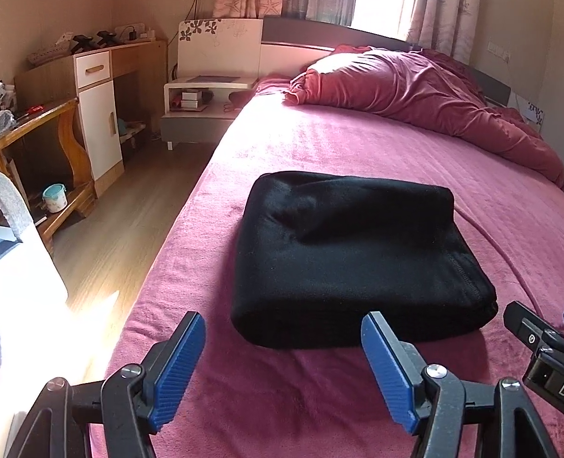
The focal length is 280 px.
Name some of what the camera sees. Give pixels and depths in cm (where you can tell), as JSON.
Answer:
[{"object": "white cabinet", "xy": [98, 117], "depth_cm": 103.5}, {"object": "white nightstand", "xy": [202, 103], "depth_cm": 152.2}, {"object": "pink bed", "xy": [380, 149], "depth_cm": 70.6}, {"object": "black pants", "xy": [357, 258], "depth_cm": 28.3}, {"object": "cluttered wooden side table", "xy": [34, 135]}, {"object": "crumpled red duvet", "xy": [425, 103], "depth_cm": 95.4}]

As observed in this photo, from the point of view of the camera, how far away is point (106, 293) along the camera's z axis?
776 millimetres

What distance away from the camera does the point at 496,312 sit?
0.811 feet

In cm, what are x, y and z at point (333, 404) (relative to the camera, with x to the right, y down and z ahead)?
(4.5, 15.1, 20.5)

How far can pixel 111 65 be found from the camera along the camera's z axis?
1021 millimetres

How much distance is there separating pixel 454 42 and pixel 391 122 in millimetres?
1235

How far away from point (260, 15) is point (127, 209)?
1.355m

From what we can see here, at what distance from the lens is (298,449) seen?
17.2 centimetres

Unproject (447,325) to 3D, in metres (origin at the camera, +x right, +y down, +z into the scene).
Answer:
(0.177, 0.102, 0.249)

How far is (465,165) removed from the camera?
0.749 m

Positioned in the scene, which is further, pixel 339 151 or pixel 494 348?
pixel 339 151

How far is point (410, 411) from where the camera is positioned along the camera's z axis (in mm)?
61

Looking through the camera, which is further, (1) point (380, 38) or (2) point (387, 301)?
(1) point (380, 38)

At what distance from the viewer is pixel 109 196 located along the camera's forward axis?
3.910ft

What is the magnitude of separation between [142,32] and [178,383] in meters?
2.091

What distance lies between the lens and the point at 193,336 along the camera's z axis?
10.1 centimetres

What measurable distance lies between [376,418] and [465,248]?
9.39 inches

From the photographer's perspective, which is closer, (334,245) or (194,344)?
(194,344)
